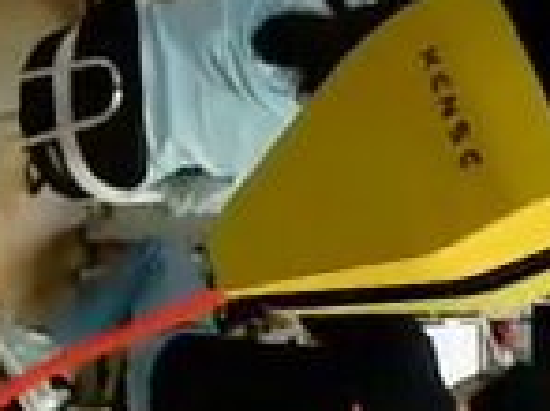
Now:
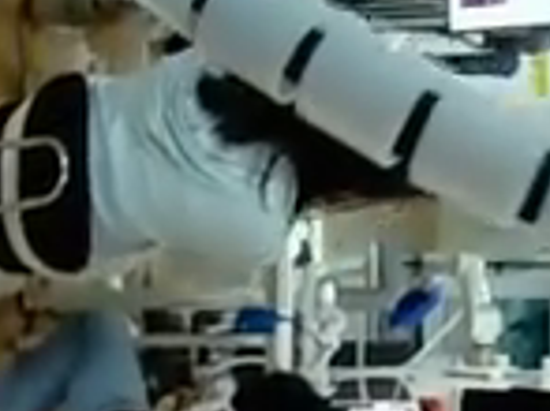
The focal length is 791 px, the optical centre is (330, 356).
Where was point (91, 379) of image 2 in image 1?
[155, 300]
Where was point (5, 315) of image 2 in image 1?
[68, 249]
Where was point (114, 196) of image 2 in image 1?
[169, 114]
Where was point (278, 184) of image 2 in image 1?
hidden
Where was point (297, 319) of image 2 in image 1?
hidden
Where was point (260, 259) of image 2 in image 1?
hidden
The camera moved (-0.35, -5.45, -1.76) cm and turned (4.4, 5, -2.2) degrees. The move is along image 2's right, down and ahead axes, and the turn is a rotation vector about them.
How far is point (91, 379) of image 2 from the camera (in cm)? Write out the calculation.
Same point in image 1: (155, 300)
Lens distortion: too large to triangulate
Depth by eye ≈ 164.7 cm
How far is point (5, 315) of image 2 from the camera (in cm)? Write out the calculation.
Same point in image 1: (68, 249)
Lens distortion: too large to triangulate
Depth by eye ≈ 196.3 cm
